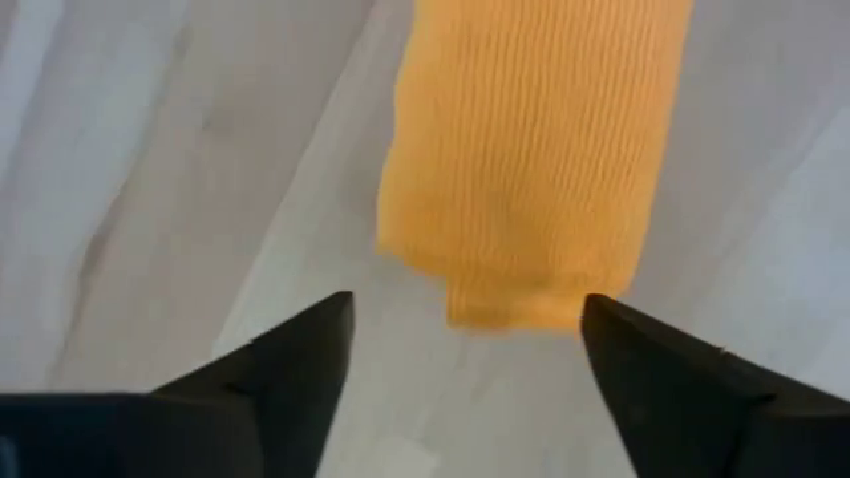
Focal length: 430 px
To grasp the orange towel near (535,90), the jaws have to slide right.
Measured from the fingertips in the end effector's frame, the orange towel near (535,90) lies 15 mm to the right, 55 mm up and 8 mm forward.
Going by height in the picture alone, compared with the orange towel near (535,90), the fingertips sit lower.
